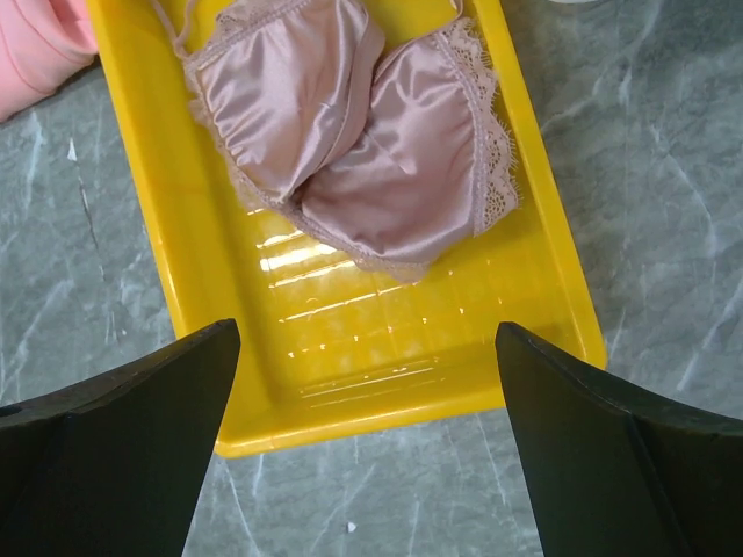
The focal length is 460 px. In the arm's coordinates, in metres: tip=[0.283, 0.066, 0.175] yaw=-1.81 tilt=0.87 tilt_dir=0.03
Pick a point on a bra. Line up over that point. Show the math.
Bra: at (348, 128)
Spot straight below the gripper: (448, 294)
Gap right in the image ≈ -0.055 m
Gap up in the image ≈ 0.103 m
Image right, in the arm's axes = (cos(yaw), sin(yaw)) = (cos(-1.81), sin(-1.81)) = (-0.237, -0.972)
Image up, in the arm's axes = (-sin(yaw), cos(yaw)) = (0.972, -0.237)
Move = gap right × image right + gap up × image up = -0.055 × (-0.237, -0.972) + 0.103 × (0.972, -0.237) = (0.113, 0.029) m
Target = tip + move = (0.283, 0.066) + (0.113, 0.029) = (0.396, 0.095) m
Length of the move = √(0.113² + 0.029²) = 0.117 m
Already lined up (within 0.02 m)? 0.117 ≥ 0.02, so no
